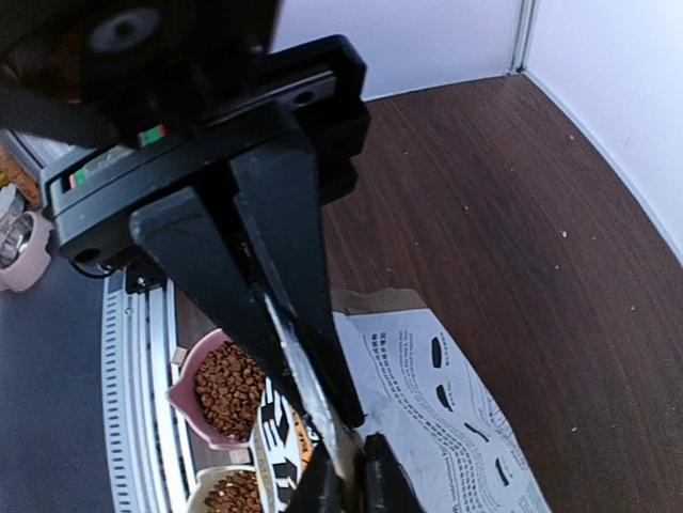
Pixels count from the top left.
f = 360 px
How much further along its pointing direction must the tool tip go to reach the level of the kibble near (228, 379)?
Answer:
The approach-axis offset between the TCP and the kibble near (228, 379) is 19.2 cm.
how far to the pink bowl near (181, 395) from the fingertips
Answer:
The pink bowl near (181, 395) lies roughly 29.8 cm from the fingertips.
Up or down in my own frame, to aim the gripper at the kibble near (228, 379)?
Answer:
To aim directly at the kibble near (228, 379), the end effector must shift, in its own frame, down.
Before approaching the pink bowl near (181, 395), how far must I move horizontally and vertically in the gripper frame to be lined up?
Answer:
To center the pink bowl near (181, 395) on the tool axis, the gripper moves 16.8 cm left and 17.3 cm down.
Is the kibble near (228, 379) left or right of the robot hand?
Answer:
From the hand's current position, the kibble near (228, 379) is to the left.
